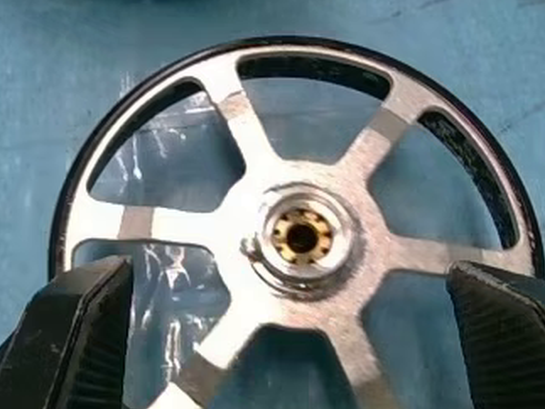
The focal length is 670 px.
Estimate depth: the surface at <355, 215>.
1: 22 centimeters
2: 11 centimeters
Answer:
2
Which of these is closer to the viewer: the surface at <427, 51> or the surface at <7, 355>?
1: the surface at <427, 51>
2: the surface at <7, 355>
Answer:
2
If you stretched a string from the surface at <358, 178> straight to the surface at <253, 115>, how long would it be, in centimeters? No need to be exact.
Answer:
2 centimeters
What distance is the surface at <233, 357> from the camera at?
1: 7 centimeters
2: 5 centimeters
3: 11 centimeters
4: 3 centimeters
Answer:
3
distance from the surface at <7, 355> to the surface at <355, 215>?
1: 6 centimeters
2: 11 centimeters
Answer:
1
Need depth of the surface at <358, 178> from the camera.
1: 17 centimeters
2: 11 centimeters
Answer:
2
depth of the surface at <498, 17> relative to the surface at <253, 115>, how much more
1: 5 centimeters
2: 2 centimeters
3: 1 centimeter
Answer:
1
